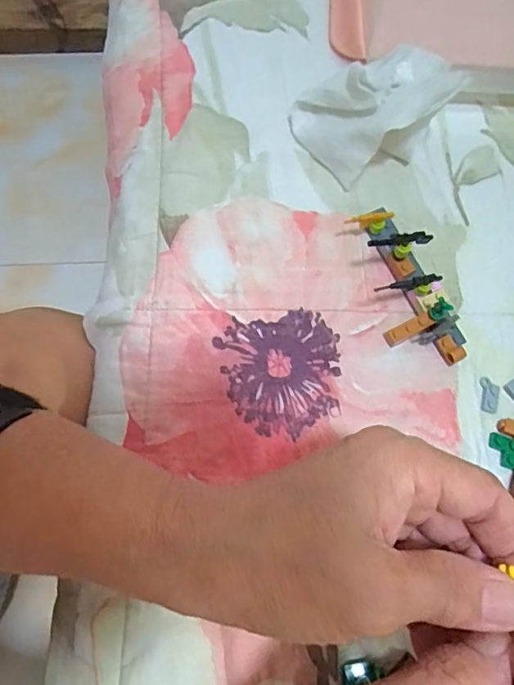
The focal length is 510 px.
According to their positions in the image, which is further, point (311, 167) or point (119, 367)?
point (311, 167)

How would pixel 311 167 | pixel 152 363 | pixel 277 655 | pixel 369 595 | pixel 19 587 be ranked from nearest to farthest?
pixel 369 595
pixel 277 655
pixel 152 363
pixel 311 167
pixel 19 587

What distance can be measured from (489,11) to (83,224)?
657 millimetres

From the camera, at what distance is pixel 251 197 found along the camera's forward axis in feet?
1.02

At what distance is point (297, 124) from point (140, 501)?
0.26 metres

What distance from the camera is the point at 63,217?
0.84m

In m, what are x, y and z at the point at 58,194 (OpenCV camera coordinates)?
(-0.325, -0.243, 0.842)

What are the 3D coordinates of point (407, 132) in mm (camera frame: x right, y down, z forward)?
(90, -125, 307)

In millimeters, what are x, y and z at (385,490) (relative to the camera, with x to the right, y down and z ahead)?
(43, 49, 170)

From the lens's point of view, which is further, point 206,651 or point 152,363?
point 152,363

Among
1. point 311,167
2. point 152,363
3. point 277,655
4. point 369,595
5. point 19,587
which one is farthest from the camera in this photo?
point 19,587

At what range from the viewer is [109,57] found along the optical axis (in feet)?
1.22

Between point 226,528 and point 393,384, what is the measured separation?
0.15m

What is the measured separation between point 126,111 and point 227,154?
83 mm

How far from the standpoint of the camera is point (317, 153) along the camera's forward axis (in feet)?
1.05

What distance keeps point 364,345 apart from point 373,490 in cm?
13.2

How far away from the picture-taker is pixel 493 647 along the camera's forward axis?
17.2cm

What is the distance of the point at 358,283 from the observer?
0.30m

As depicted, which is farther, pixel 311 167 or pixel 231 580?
pixel 311 167

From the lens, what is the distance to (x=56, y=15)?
83.6cm

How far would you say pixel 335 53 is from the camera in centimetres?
35.3

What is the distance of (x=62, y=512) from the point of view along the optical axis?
170 millimetres

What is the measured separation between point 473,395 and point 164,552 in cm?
19.7
